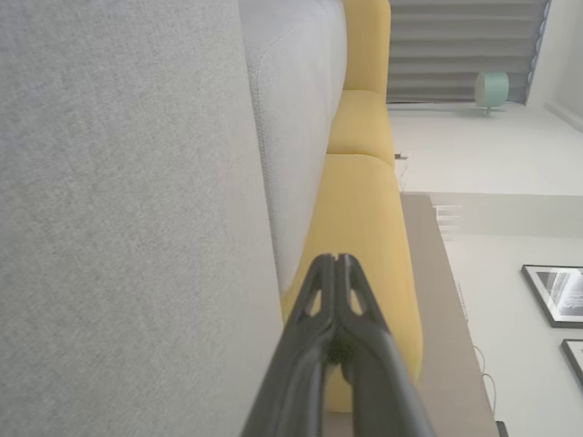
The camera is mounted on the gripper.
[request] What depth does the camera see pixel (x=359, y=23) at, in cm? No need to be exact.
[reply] 274
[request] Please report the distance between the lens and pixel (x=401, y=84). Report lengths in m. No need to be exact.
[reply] 3.75
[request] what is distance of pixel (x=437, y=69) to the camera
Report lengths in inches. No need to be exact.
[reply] 142
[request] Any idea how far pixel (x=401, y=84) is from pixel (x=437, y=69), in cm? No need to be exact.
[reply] 37
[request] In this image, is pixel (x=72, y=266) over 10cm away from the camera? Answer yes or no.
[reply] Yes
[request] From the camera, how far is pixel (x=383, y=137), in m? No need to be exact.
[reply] 2.02
